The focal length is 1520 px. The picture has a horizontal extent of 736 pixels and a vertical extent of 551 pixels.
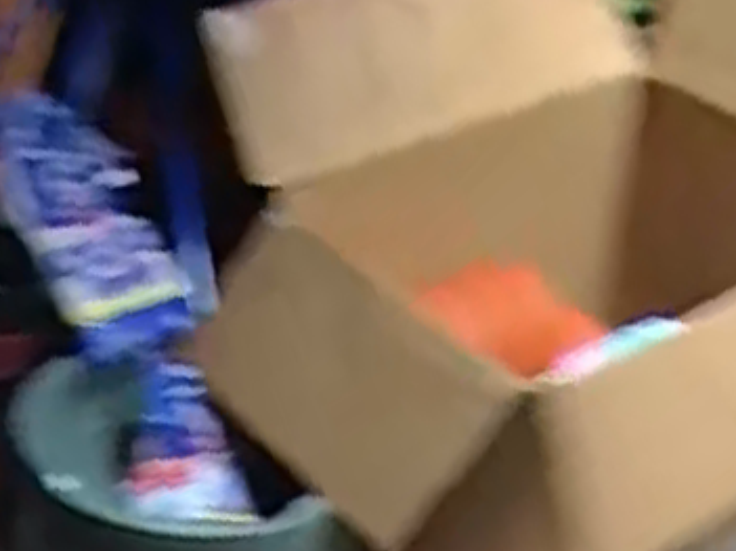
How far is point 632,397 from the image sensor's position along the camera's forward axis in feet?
5.056

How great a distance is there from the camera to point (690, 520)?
5.471ft

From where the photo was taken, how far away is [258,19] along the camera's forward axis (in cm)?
167.5

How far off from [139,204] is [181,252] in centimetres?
7.4

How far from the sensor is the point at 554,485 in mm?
1529

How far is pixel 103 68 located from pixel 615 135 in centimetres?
71.7

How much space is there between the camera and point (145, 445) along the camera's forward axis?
65.84 inches

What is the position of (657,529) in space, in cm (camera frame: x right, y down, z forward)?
(30.9, 27.1, 161.5)

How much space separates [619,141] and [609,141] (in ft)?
0.069

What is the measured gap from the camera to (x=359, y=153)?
6.051 ft

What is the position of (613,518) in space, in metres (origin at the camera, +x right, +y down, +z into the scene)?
(0.257, 0.255, 1.584)

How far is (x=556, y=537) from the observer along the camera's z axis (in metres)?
1.574

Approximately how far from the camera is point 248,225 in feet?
5.959

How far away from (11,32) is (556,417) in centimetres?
80.2

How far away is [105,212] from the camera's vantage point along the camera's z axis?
5.724ft

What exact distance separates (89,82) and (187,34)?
0.475 ft

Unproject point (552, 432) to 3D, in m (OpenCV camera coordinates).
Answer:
(0.182, 0.155, 1.496)

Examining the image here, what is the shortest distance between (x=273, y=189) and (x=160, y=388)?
281 millimetres
